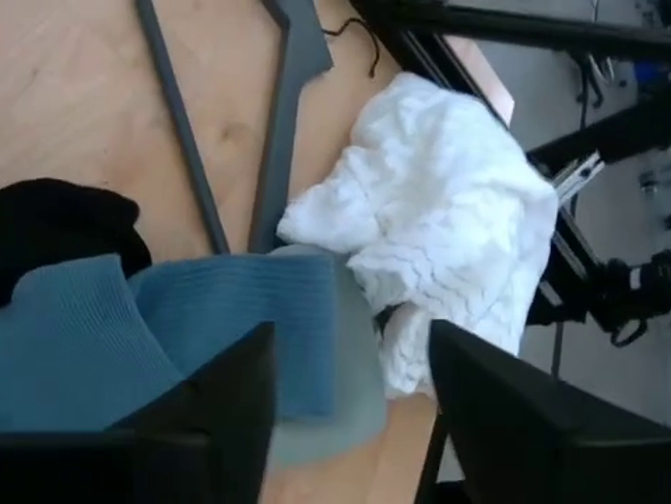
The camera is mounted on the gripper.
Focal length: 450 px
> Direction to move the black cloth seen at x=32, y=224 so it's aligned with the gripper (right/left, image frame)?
Right
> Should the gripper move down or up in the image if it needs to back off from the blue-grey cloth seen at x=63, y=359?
Up
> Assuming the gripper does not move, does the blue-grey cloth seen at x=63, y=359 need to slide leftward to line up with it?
No
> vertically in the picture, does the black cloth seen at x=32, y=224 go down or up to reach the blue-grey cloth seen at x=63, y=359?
Down
